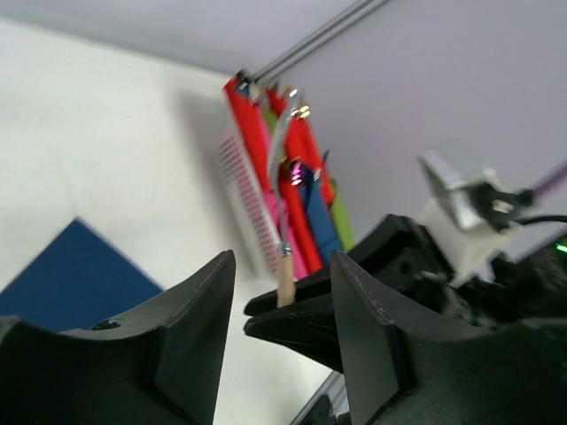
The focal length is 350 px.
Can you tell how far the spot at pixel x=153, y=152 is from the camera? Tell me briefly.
Depth: 55.8cm.

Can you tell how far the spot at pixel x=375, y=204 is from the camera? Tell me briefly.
Depth: 80.7cm.

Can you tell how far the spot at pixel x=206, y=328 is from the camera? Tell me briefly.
Depth: 9.9cm.

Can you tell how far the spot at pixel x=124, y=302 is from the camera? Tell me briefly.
Depth: 44.8cm.

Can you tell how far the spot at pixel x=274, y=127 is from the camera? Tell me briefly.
Depth: 63.2cm.

